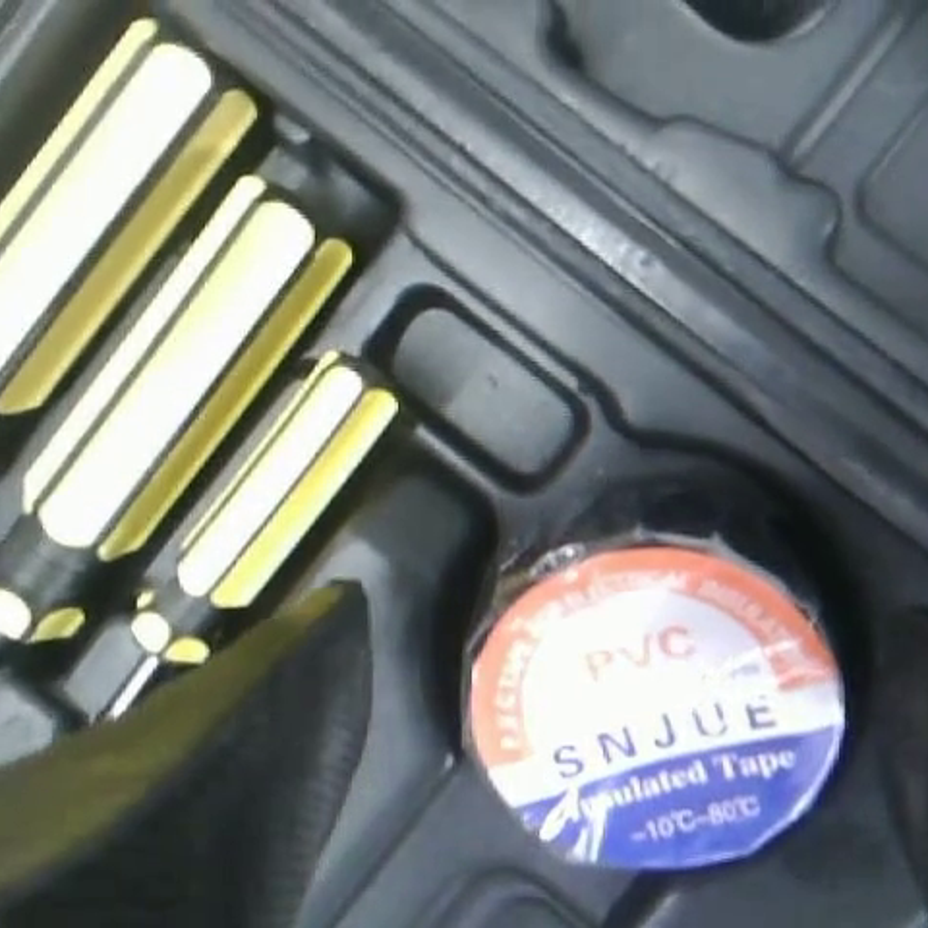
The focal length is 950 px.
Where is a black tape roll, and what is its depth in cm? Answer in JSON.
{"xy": [652, 725], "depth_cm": 12.8}
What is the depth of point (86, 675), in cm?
15.1
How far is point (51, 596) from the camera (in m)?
0.146
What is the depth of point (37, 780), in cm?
6.9
